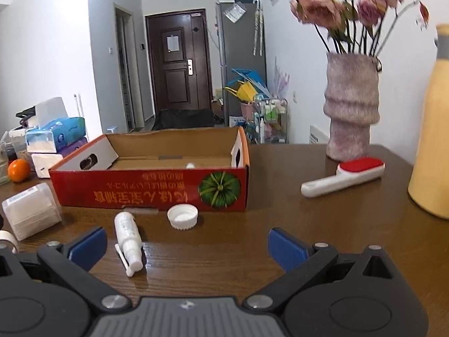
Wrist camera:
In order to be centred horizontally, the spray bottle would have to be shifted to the right.
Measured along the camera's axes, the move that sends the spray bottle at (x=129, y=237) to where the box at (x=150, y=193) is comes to 14 mm to the right, 46 mm up and 87 mm forward.
